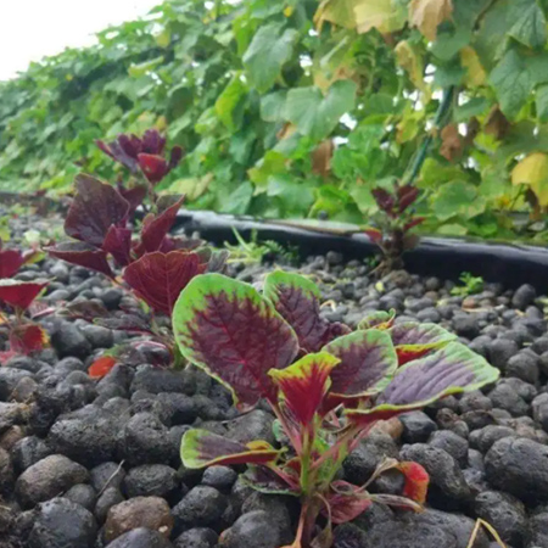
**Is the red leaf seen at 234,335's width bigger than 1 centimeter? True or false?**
True

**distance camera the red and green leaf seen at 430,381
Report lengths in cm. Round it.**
28

